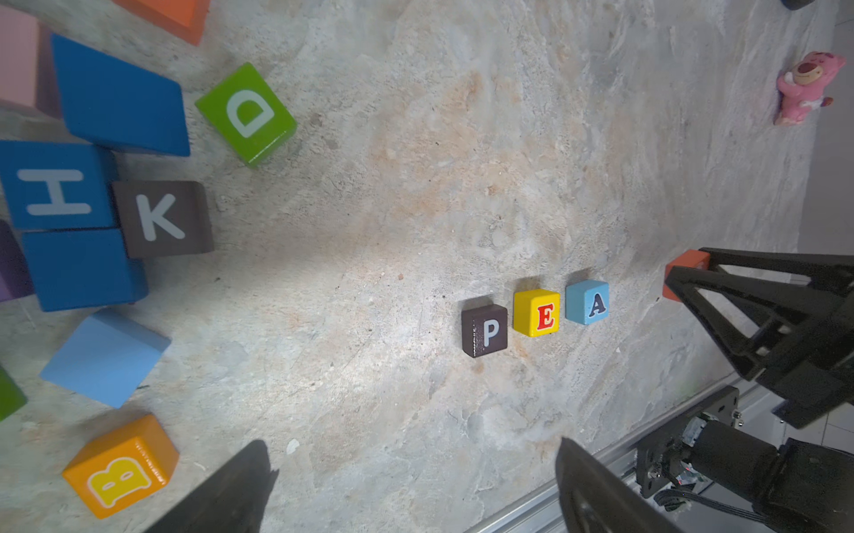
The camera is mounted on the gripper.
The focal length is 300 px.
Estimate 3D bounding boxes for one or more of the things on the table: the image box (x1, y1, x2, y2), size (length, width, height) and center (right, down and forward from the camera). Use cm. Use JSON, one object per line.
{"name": "yellow letter block", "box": [63, 414, 179, 519], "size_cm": [3.3, 3.0, 1.8], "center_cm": [-13.8, 8.4, 13.0]}
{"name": "yellow letter block", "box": [513, 289, 560, 337], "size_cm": [3.0, 3.0, 1.9], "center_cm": [8.2, 3.2, 23.1]}

